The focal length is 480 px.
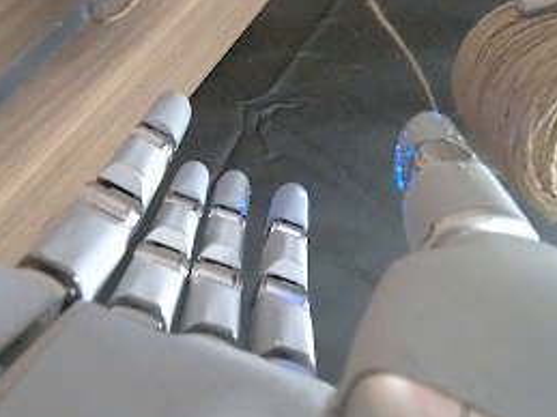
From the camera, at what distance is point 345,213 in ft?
1.85

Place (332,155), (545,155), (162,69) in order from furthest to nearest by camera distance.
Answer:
(332,155), (162,69), (545,155)

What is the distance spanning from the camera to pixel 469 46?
24.9 cm

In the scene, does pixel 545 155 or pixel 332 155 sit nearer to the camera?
pixel 545 155

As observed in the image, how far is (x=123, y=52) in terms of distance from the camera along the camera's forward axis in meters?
0.33

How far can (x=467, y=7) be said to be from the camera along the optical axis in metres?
0.78

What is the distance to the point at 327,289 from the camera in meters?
0.53

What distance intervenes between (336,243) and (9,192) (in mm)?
353

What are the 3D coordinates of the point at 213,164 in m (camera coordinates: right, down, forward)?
(-0.075, -0.045, 0.537)

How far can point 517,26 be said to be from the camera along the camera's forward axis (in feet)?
0.74

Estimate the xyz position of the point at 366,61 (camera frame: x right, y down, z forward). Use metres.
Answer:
(0.116, -0.183, 0.665)

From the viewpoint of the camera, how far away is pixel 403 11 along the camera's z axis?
0.74 meters

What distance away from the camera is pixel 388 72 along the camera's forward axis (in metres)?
0.67

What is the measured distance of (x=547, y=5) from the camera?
0.723 ft

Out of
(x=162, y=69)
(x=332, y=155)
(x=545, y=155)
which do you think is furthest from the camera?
(x=332, y=155)

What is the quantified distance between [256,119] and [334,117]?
102 millimetres

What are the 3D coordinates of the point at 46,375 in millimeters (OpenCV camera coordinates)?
(-31, 21, 61)

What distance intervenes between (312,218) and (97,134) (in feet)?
0.87

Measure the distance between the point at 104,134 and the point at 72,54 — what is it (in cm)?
11.7

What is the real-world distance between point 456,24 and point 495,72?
598mm

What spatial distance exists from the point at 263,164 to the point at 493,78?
0.35 metres
